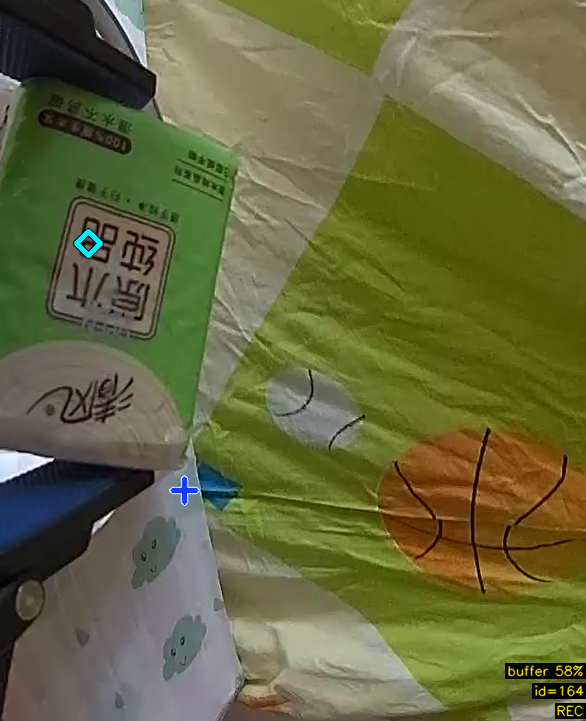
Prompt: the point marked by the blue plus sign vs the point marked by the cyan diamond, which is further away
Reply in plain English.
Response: Between the point marked by the blue plus sign and the point marked by the cyan diamond, the object deeper in the scene is the point marked by the blue plus sign.

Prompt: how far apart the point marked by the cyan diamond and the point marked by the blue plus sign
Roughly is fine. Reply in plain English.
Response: The point marked by the blue plus sign lies at a distance from the point marked by the cyan diamond of about 35 centimeters.

